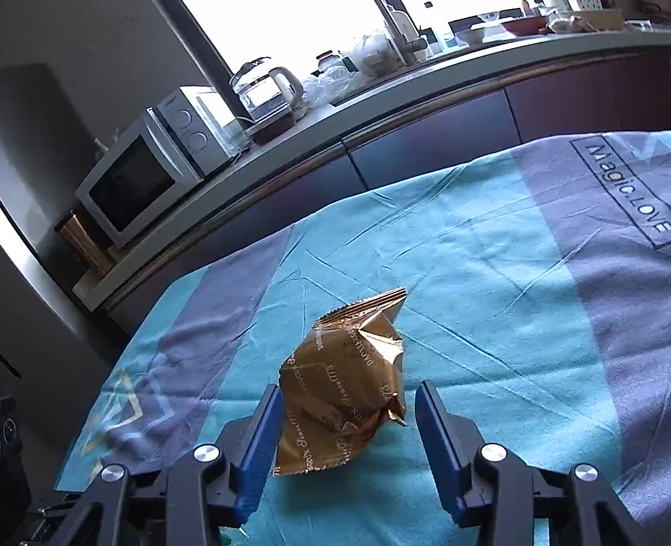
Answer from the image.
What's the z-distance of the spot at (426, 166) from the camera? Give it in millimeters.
The camera is 582 mm from the spot at (426, 166).
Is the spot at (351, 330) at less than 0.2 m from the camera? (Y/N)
Y
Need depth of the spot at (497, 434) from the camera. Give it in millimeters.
Estimated at 113 mm.
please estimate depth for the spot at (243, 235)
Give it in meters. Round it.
0.64 m or so.
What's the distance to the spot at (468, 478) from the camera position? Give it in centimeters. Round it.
The camera is 6 cm from the spot at (468, 478).
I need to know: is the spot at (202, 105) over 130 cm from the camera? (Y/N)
N
